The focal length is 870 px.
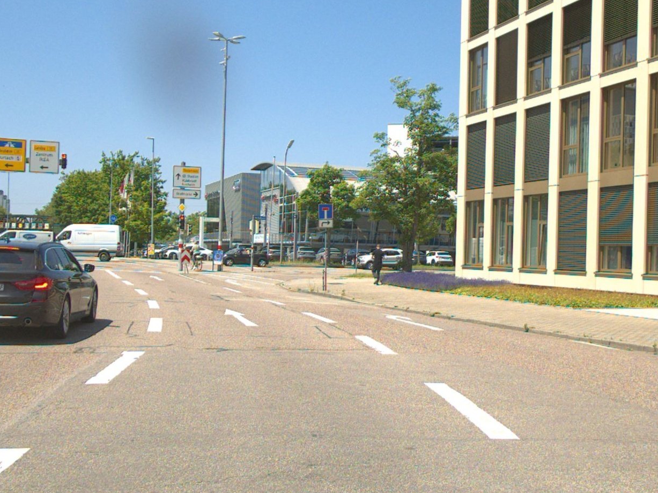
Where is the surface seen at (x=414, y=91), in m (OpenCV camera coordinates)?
(5.39, -9.26, 54.16)

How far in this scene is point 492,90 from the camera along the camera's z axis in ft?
131

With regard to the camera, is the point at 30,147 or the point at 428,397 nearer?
the point at 428,397

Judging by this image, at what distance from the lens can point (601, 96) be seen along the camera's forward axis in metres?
31.9

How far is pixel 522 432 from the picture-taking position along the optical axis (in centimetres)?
704

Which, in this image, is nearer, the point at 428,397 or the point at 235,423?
the point at 235,423

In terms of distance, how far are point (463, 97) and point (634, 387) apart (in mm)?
33995

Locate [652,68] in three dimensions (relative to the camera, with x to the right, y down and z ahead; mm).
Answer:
(10967, -5740, 29189)

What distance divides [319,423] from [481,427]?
4.44 ft

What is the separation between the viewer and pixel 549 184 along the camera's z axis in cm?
3501

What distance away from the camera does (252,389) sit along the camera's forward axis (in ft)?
29.0

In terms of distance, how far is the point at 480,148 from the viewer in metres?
41.1

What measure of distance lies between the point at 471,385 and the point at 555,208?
86.5 ft

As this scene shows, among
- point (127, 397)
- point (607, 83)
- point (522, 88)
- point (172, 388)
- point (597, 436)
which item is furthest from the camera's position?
point (522, 88)

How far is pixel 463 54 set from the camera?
42.7 m

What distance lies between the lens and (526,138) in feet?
122

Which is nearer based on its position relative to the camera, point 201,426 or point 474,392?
point 201,426

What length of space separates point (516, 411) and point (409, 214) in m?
46.1

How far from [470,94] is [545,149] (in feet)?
25.0

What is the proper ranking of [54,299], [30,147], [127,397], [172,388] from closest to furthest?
[127,397] < [172,388] < [54,299] < [30,147]

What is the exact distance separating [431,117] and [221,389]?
4629 cm

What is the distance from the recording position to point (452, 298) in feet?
97.3

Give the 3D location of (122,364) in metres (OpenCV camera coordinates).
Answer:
(-2.48, 1.35, 10.45)
